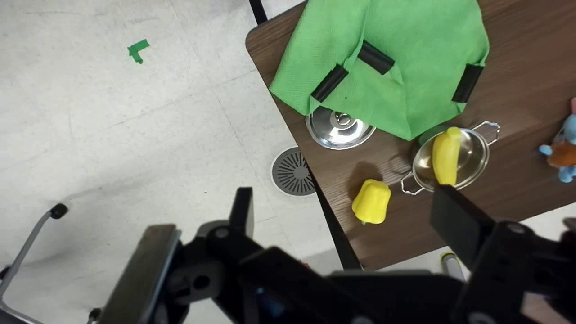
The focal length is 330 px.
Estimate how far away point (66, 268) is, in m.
1.506
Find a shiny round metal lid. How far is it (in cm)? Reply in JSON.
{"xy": [333, 137], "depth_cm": 45.8}
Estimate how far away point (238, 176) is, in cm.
128.1
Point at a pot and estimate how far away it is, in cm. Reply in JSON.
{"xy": [472, 155], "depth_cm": 46.9}
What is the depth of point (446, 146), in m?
0.435
